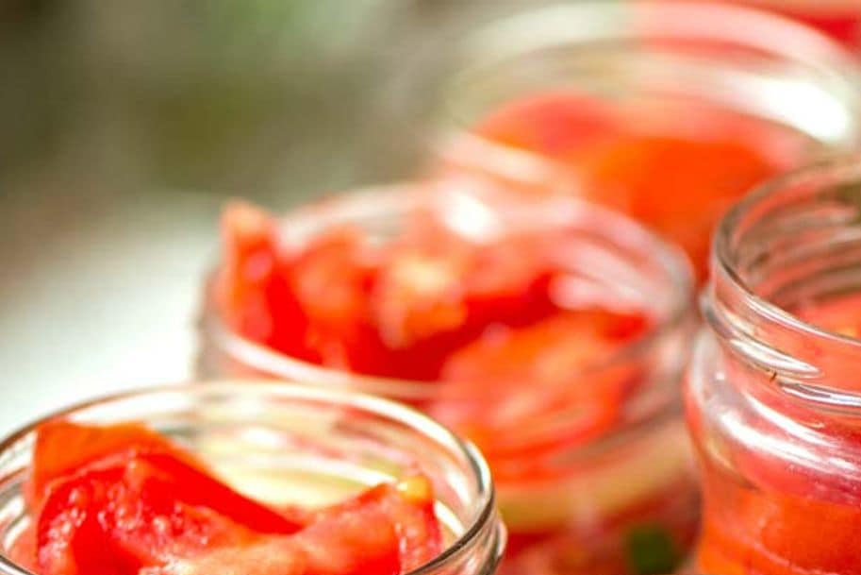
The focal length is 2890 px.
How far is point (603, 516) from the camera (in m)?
0.477
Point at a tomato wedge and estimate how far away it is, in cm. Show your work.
Pixel: (205, 526)
Opposite edges: (30, 505), (437, 553)
Span in the image = sqrt((437 - 30)^2 + (553 - 505)^2) = 410 px
True span ≈ 5.6 cm
Depth = focal length * true span / span in the image = 2890 * 5.6 / 410 = 39.5 cm
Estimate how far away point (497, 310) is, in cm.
49.5
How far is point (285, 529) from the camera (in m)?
0.406
